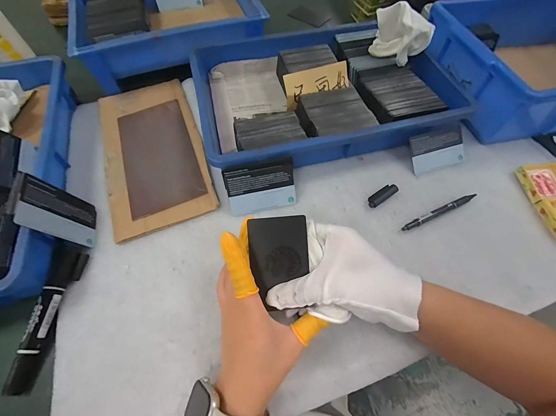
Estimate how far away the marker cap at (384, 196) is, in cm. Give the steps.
Edge pixels: (368, 205), (397, 186)
True size across the line of sight ≈ 4.5 cm
Size in the image = √((397 - 368)² + (205 - 186)²) = 35 px
Focal length ≈ 270 px
Depth = focal length × true size / size in the image = 270 × 4.5 / 35 = 34.7 cm
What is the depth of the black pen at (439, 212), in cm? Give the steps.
Edge pixels: (401, 230), (476, 193)
True size across the line of sight ≈ 10.9 cm
Size in the image = √((476 - 401)² + (230 - 193)²) = 84 px
Depth = focal length × true size / size in the image = 270 × 10.9 / 84 = 35.0 cm
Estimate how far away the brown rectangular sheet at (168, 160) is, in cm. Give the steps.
Edge pixels: (140, 110), (171, 207)
True size across the line of sight ≈ 15.0 cm
Size in the image = √((171 - 140)² + (207 - 110)²) = 102 px
Depth = focal length × true size / size in the image = 270 × 15.0 / 102 = 39.7 cm
